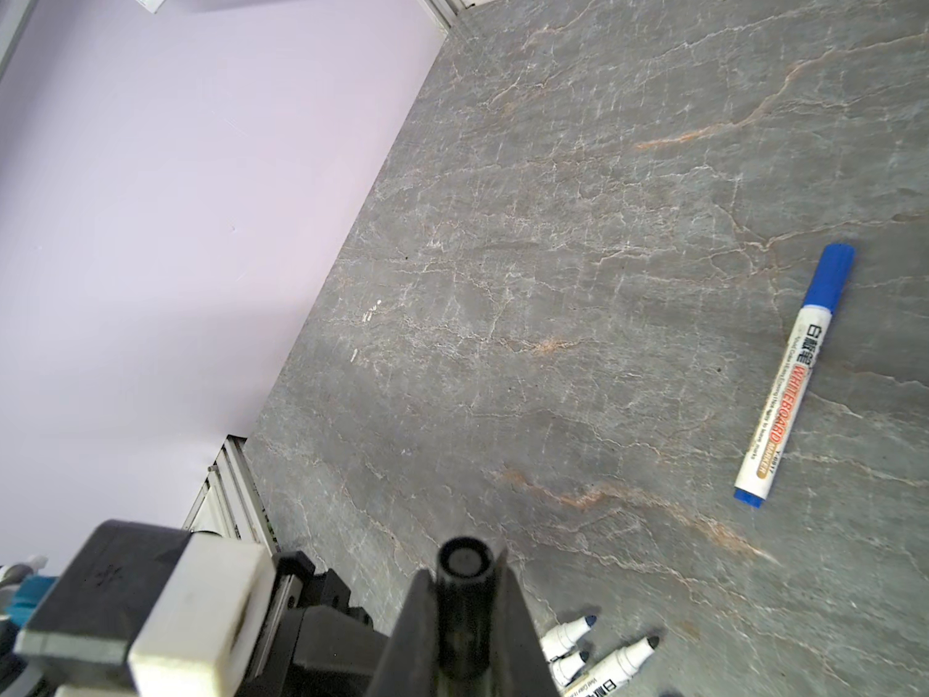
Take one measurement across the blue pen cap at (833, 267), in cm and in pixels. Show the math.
Physical size ≈ 3.4 cm
Edges: (819, 305), (843, 244)
Size in pixels = sqrt((843 - 819)^2 + (305 - 244)^2) = 66 px
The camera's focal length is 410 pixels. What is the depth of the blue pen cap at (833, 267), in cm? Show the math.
Distance from the camera = focal length * physical size / size in pixels = 410 * 3.4 / 66 = 21.1 cm
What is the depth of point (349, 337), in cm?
53.2
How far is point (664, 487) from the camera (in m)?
0.249
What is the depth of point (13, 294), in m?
0.475
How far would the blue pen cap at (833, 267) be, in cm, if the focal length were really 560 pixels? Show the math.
Distance from the camera = focal length * physical size / size in pixels = 560 * 3.4 / 66 = 28.8 cm
